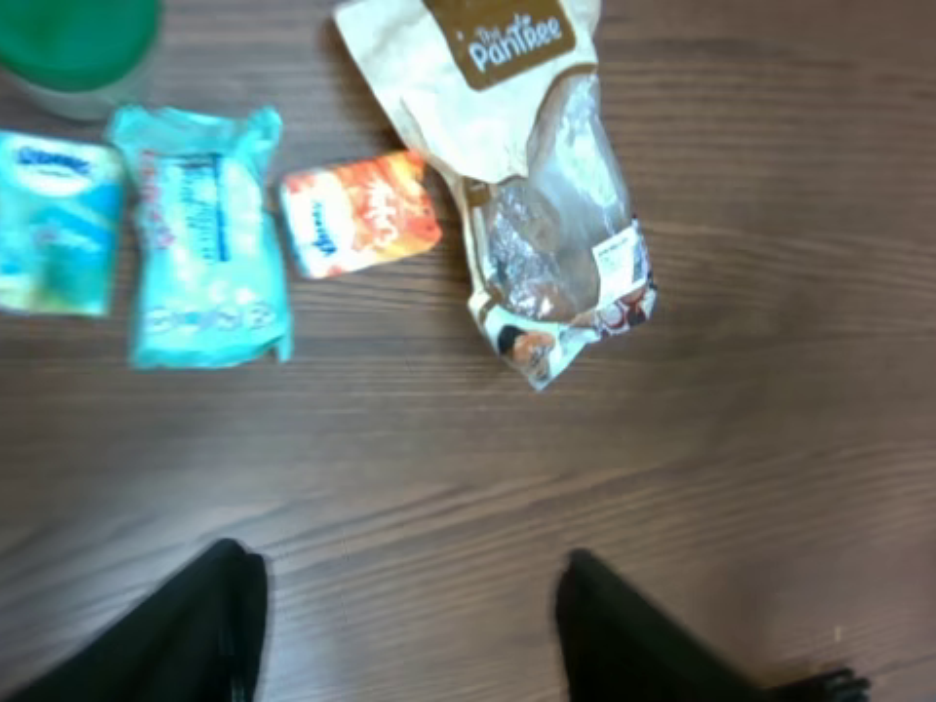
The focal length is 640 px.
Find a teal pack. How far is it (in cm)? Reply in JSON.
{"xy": [215, 312], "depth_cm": 29.9}
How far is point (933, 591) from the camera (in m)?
0.572
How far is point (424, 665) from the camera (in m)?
0.397
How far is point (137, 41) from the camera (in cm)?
21.6
